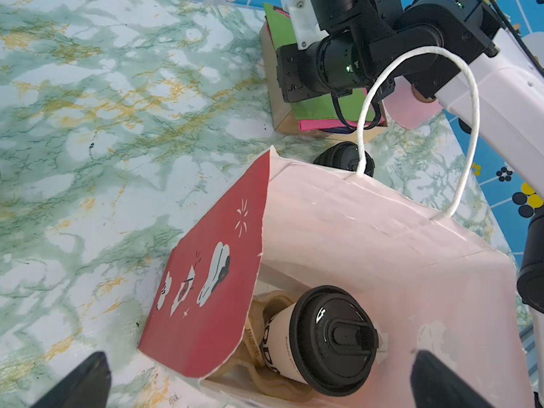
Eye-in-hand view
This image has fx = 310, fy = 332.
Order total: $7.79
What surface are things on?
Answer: They are on a marble-patterned surface in white and green with yellowish streaks.
How far back from the lens is the surface at (201,101) (inches)? Digits only.
Answer: 18.4
I'd like the distance from the camera to the point at (323,340). In inches, please. Digits only.
Answer: 11.0
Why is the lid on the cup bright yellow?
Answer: The cup's lid is actually black, not yellow.
The paper bag at (370,245): less than 5 inches from camera? Return a boolean.
Answer: False
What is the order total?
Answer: $7.79
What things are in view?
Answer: A red and white paper bag holding a cup with a black lid, a green and brown box, and parts of a robot arm are in view.
